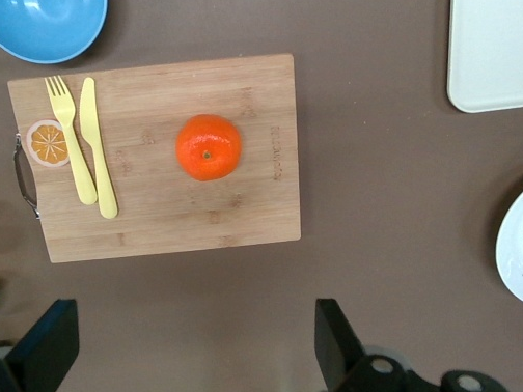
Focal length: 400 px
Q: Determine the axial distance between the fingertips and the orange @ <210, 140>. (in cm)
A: 26.8 cm in the pointing direction.
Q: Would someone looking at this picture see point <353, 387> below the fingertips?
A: Yes.
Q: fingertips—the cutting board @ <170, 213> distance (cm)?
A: I estimate 34.9 cm.
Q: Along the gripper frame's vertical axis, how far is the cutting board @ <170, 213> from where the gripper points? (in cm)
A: Go 4.0 cm down.
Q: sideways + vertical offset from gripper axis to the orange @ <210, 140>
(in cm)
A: The gripper should go 0.4 cm left and 5.5 cm up.
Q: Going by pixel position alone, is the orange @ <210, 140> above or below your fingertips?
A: The orange @ <210, 140> appears above the fingertips in the frame.
